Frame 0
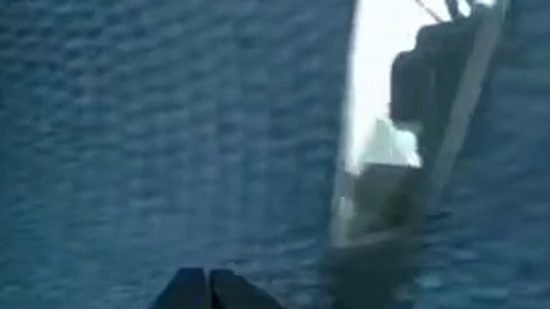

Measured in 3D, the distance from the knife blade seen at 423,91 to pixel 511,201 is 2 cm.
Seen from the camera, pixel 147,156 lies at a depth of 12 cm.
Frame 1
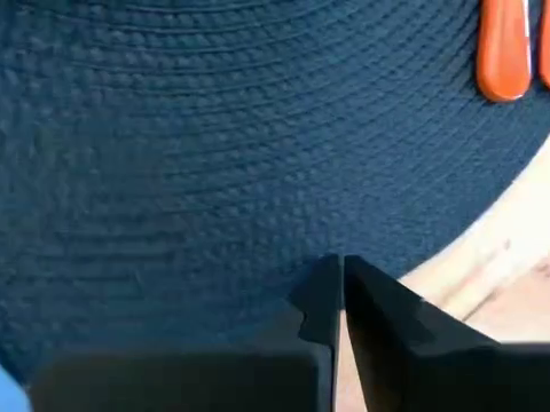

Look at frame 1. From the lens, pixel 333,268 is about 9 cm away.
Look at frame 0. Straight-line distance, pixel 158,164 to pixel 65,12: 3 cm.
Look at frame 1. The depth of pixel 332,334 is 6 cm.
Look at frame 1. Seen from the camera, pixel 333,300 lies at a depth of 7 cm.
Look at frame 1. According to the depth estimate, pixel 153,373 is 4 cm from the camera.
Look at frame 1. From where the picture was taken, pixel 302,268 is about 12 cm away.
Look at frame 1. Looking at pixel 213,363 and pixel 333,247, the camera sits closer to pixel 213,363.
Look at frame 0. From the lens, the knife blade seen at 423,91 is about 11 cm away.
